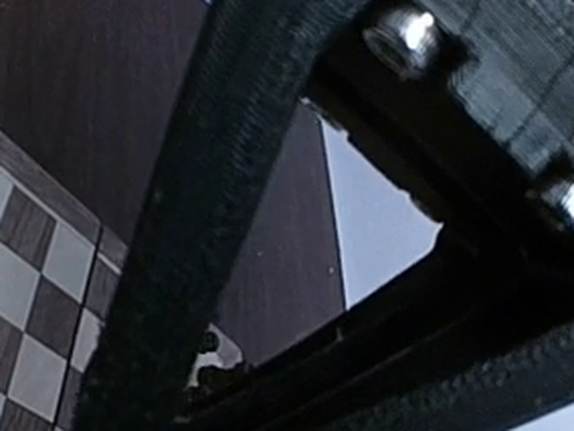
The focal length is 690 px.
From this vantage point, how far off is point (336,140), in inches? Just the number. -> 32.8
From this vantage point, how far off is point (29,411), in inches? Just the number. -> 10.2
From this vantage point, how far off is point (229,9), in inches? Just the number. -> 2.1
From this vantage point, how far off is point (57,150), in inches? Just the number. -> 14.3
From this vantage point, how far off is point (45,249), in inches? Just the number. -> 11.7
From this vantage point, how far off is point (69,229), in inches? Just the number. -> 12.5
